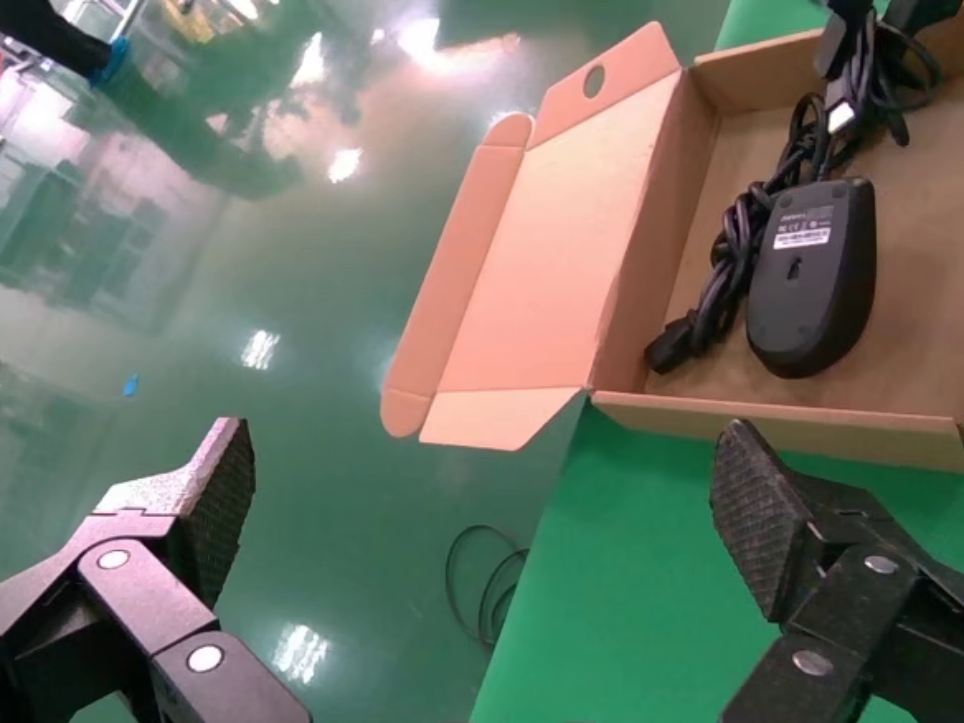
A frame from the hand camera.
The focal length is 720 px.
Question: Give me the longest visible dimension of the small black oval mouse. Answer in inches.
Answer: 4.0 inches

